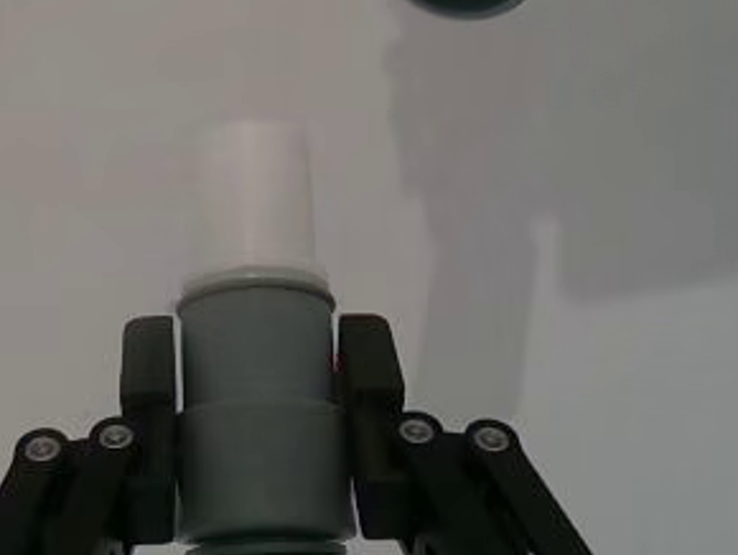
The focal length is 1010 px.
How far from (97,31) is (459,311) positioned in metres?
0.192

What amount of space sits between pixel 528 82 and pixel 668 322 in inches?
3.19

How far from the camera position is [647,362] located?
0.941ft

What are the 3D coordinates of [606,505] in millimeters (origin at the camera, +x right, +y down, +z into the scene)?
(63, 61, 285)

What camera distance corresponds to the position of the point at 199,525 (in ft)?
0.472

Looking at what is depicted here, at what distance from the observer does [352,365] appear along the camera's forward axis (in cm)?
15.7

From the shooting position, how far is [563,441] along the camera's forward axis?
11.54 inches

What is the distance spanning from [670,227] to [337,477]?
16.7 centimetres

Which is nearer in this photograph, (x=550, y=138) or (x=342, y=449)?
(x=342, y=449)

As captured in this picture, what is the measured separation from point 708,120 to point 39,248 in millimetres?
250

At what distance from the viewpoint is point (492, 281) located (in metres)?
0.310

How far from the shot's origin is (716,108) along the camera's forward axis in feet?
0.918

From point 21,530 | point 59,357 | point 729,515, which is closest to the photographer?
point 21,530

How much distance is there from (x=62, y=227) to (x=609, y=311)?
21.2 centimetres

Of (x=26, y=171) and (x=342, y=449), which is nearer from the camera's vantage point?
(x=342, y=449)

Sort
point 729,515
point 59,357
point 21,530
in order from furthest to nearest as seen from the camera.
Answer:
point 59,357 > point 729,515 > point 21,530

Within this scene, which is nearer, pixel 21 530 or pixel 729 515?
pixel 21 530

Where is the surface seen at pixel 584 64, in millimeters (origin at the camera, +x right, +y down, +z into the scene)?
(61, -62, 300)

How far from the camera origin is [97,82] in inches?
15.31

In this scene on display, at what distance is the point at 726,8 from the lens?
280 mm

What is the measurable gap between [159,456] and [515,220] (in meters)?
0.185

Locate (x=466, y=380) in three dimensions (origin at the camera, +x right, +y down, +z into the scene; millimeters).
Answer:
(28, 31, 308)

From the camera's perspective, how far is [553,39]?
30.6cm
